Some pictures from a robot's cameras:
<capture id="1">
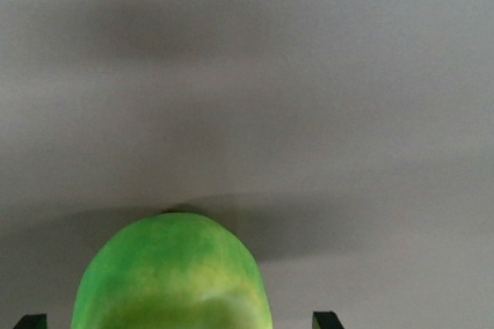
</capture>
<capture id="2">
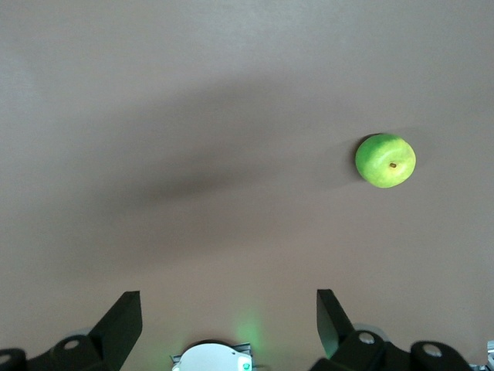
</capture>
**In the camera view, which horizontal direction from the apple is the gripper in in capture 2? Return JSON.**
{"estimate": "left"}

